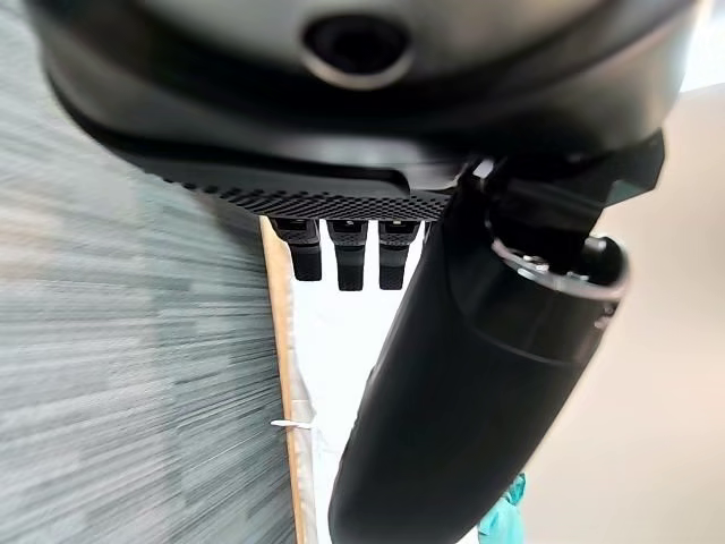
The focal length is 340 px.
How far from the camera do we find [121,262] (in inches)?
25.08

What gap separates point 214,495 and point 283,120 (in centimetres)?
89.8

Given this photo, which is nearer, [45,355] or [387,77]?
[387,77]

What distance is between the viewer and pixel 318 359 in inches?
29.06

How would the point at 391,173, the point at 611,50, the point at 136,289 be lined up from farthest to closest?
1. the point at 136,289
2. the point at 391,173
3. the point at 611,50

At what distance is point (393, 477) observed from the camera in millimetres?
69

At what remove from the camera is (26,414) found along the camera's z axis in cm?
48.5

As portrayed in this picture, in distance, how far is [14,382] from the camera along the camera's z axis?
0.48 metres

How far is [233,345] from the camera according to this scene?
83.5 cm

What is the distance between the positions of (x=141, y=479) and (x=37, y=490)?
0.15 m

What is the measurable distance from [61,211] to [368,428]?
28.92 inches

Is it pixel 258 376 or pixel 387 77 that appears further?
pixel 258 376

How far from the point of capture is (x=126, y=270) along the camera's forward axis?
0.64 metres

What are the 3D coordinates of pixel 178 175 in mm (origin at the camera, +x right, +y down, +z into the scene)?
(-37, -21, 64)

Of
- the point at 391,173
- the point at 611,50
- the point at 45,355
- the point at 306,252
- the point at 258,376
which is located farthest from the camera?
the point at 258,376

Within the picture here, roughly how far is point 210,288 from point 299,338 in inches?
9.61

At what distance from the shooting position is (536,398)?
61mm

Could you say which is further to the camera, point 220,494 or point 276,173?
point 220,494

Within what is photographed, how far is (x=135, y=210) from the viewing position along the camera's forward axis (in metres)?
0.67

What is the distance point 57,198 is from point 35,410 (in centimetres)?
33.3

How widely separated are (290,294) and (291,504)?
1.922ft

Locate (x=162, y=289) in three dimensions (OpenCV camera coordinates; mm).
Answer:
(-440, 8, 699)

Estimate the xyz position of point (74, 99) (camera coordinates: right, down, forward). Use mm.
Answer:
(-44, -27, 49)
